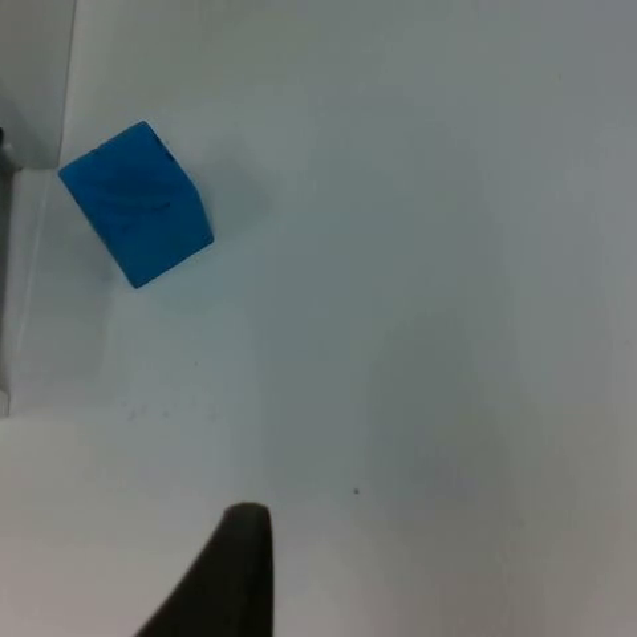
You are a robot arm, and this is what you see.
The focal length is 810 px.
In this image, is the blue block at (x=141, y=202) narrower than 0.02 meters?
Nope
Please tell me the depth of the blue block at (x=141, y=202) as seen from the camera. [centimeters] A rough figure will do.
Somewhere near 38 centimeters.
